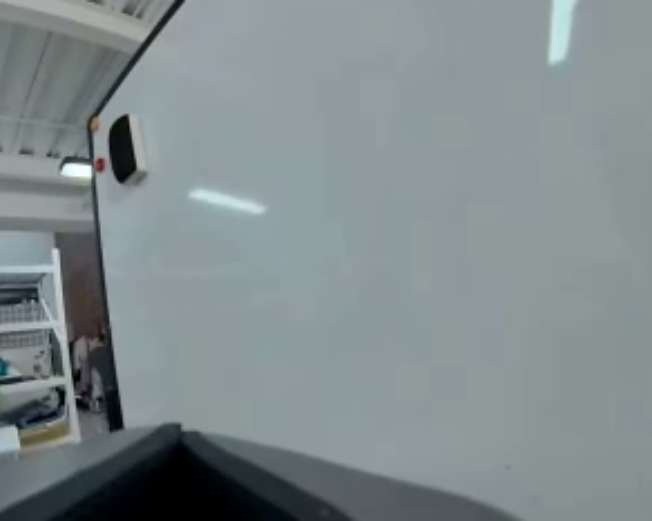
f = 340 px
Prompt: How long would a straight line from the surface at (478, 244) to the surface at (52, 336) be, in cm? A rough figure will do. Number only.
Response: 283

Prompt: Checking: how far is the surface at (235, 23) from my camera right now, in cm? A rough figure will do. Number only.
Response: 36

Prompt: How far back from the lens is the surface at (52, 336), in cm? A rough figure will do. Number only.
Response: 198

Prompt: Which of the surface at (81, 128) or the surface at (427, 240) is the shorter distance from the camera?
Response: surface at (427, 240)

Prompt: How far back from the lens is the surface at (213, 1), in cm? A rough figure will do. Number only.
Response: 38

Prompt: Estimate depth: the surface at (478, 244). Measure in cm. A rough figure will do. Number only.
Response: 25

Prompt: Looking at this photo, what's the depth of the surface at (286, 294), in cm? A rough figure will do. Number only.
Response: 33

